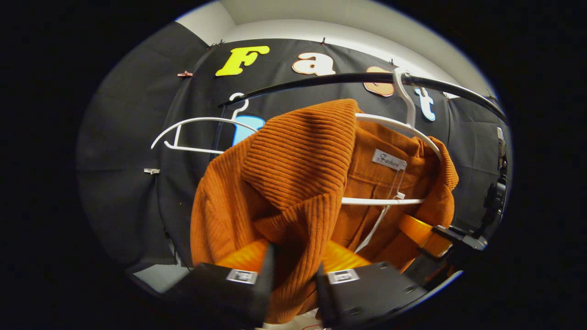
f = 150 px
**Question:** Need depth of point (278, 223) from the camera. No need to be exact. Write numbers in words.
**Answer:** ninety-six millimetres

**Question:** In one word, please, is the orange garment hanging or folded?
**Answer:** Hanging

**Question:** Guess how far the orange jacket at (293, 183) is from the lens. No need to be exact. Write numbers in words.
**Answer:** ninety-three millimetres

**Question:** What's the z-distance of point (204, 188) from the camera? No need to be exact. Write numbers in words.
**Answer:** one hundred seven millimetres

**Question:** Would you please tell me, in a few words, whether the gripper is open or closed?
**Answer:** It is open.

**Question:** So how far away from us is the spot at (321, 81) in this picture? No need to be exact. Write numbers in words.
**Answer:** one hundred eighty-five millimetres

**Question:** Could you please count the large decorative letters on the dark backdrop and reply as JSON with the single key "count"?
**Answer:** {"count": 4}

